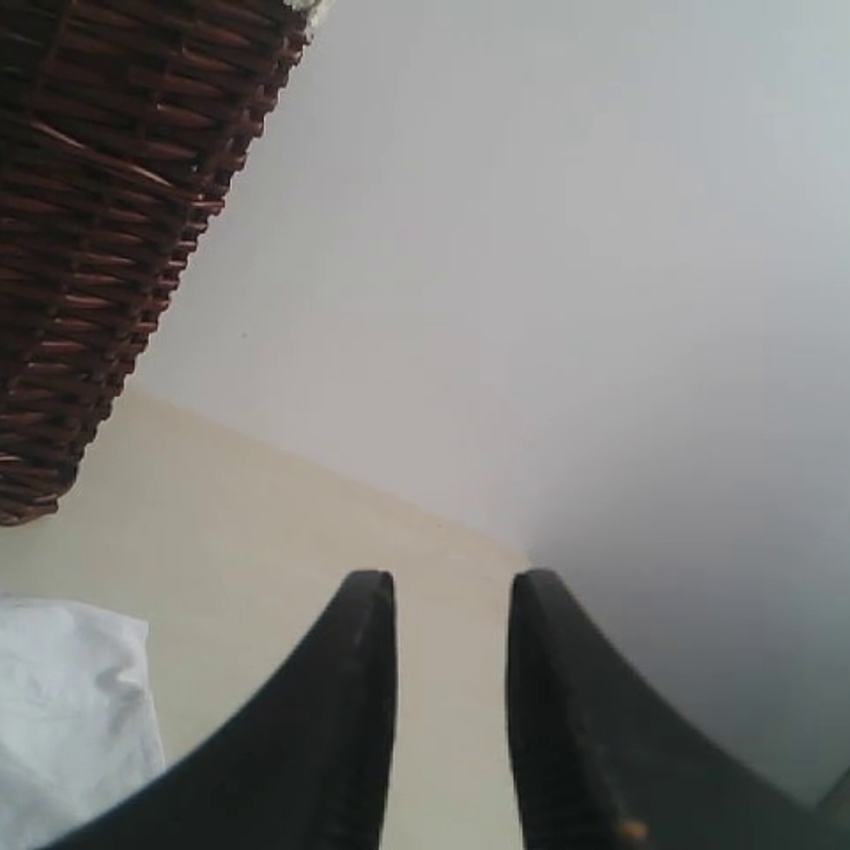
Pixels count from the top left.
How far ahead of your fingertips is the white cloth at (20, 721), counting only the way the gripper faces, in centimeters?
Looks like 19 centimeters.
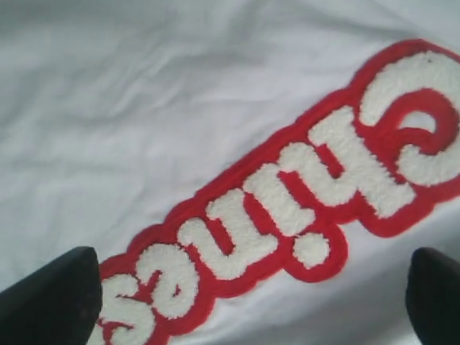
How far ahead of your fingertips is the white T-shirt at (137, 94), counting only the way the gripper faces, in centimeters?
Looks like 15 centimeters.
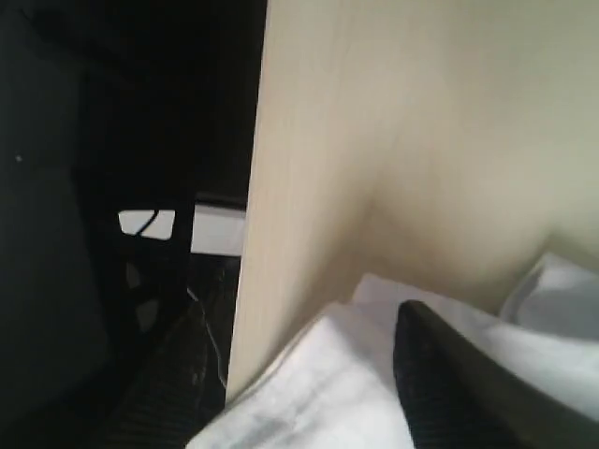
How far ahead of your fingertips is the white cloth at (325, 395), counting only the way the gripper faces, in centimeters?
Looks like 4 centimeters.
